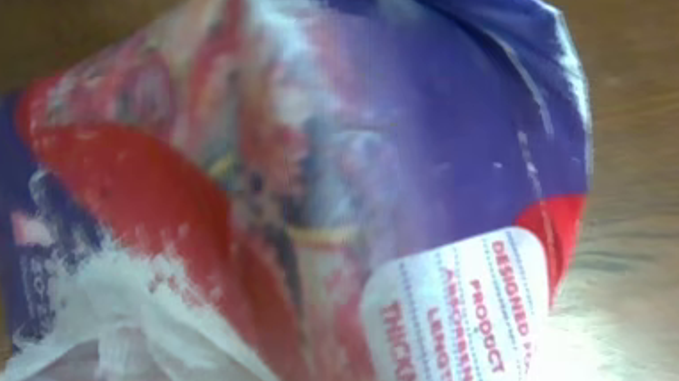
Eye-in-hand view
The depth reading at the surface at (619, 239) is two hundred forty-three millimetres.
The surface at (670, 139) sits two hundred thirty-nine millimetres from the camera.
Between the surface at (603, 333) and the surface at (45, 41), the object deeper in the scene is the surface at (603, 333).
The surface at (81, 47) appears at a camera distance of one hundred ninety-eight millimetres.
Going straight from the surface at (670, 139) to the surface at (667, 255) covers fifty-three millimetres.
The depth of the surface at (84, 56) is one hundred ninety-nine millimetres.
